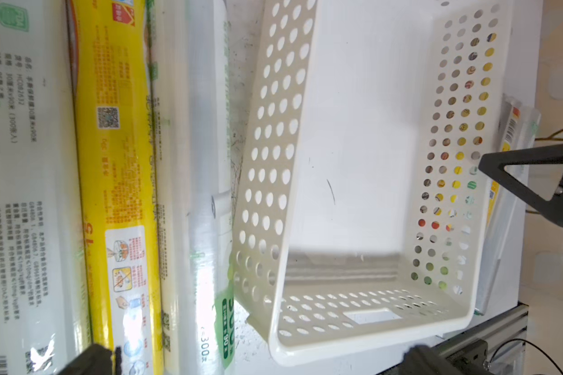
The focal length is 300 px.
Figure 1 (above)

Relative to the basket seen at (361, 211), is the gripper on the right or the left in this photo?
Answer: left
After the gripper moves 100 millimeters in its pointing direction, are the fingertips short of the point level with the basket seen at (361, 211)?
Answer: yes
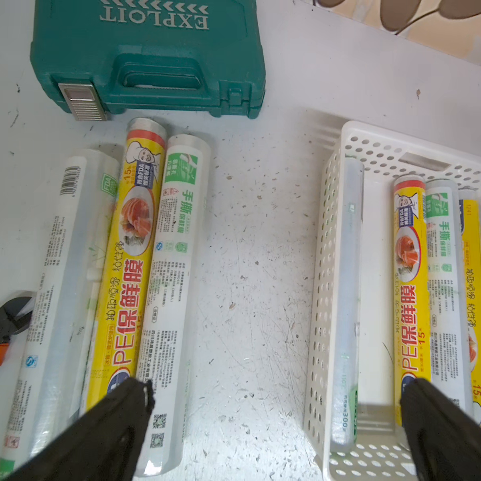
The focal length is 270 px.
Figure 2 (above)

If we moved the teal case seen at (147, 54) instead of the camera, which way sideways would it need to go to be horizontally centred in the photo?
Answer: right
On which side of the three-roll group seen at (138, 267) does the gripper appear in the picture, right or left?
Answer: right
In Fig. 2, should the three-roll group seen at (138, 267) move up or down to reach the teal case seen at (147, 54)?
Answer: up
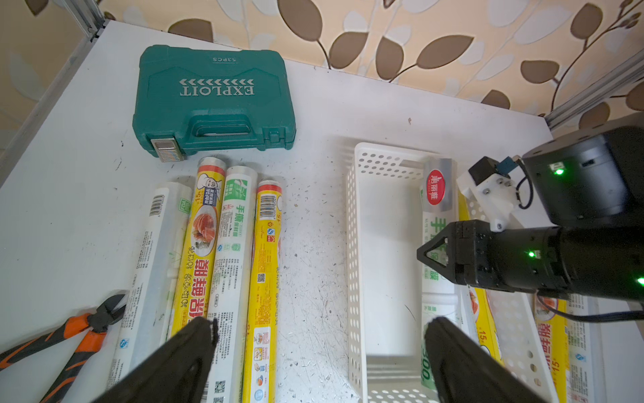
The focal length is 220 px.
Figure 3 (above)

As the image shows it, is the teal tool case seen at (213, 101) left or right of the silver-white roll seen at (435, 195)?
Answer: left
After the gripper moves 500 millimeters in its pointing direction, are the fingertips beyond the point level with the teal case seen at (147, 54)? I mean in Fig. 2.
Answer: yes
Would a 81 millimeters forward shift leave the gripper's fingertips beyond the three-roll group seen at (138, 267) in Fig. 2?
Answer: no
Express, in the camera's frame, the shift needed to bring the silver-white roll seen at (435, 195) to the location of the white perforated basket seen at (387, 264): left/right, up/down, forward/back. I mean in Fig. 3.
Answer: left by 51 millimeters; down by 110 millimeters; forward by 61 millimeters
